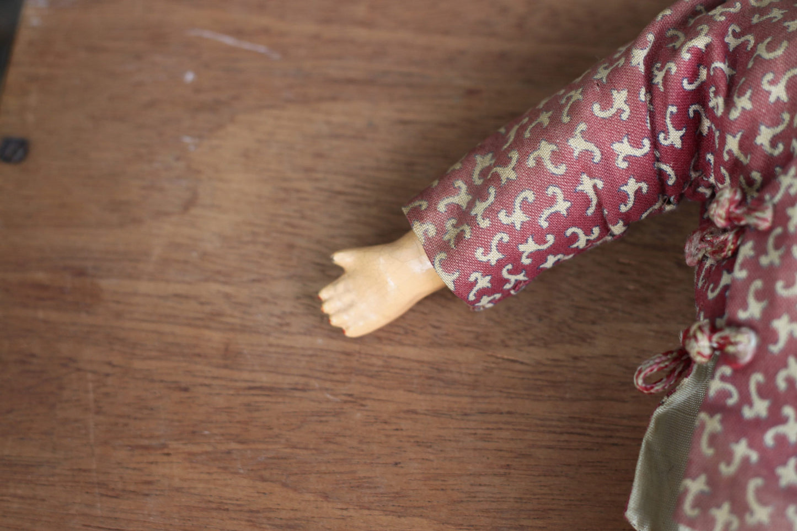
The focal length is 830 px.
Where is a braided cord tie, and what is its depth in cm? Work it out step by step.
Pixel: (697, 354)
Opposite edges: (634, 381), (753, 332)
Apparent size = sqrt((753 - 634)^2 + (381 - 332)^2) = 129 px
Physical size: about 3.1 cm
Distance = focal length * physical size / apparent size = 830 * 3.1 / 129 = 19.9 cm
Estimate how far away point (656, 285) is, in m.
0.25
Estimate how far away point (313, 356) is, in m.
0.25
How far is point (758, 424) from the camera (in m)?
0.19
